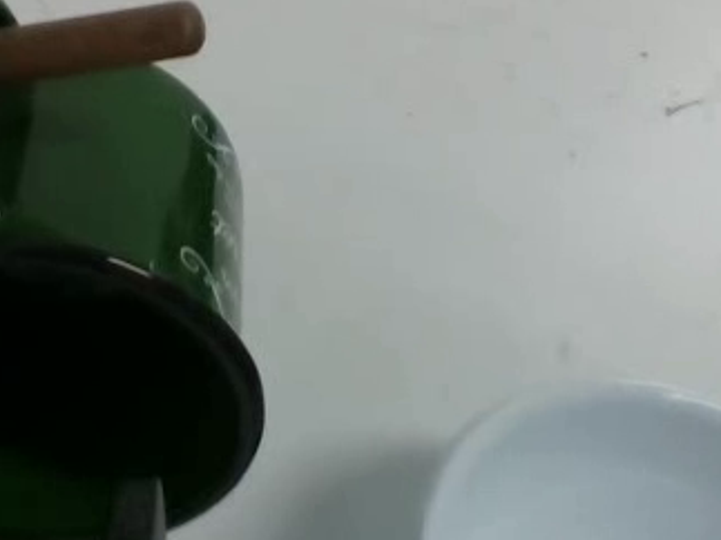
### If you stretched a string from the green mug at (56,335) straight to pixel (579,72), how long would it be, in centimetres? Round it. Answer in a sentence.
In the real scene, the green mug at (56,335) and pixel (579,72) are separated by 31 centimeters, point to point.

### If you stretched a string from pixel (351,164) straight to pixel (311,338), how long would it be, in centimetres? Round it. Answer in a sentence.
In the real scene, pixel (351,164) and pixel (311,338) are separated by 8 centimeters, point to point.

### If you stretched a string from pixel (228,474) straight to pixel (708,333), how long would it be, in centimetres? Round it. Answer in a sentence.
In the real scene, pixel (228,474) and pixel (708,333) are separated by 27 centimeters, point to point.

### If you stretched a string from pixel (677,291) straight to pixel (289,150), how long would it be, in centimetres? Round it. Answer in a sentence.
In the real scene, pixel (677,291) and pixel (289,150) are separated by 15 centimeters, point to point.

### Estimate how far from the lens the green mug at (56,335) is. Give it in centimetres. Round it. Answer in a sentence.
Judging by eye, the green mug at (56,335) is 31 centimeters from the camera.

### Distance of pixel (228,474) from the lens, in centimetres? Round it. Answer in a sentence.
The distance between the lens and pixel (228,474) is 27 centimeters.

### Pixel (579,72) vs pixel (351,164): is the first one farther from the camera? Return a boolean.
True

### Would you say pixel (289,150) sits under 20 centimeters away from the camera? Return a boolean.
False

